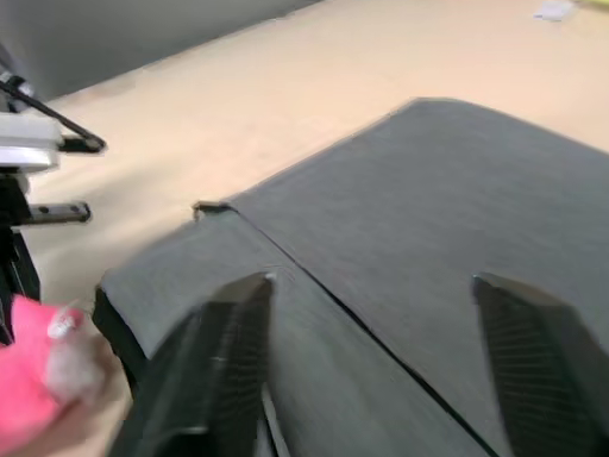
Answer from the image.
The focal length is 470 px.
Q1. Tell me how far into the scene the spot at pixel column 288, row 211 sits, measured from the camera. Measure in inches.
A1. It's roughly 10.8 in from the lens.

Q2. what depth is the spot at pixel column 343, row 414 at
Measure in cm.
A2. The spot at pixel column 343, row 414 sits about 16.6 cm away.

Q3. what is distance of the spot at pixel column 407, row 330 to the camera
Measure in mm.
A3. It's about 190 mm away.

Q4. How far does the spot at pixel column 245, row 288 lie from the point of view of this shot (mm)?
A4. It's about 87 mm away.

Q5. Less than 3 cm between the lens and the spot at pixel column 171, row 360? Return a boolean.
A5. false

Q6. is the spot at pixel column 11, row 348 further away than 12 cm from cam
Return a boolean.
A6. true

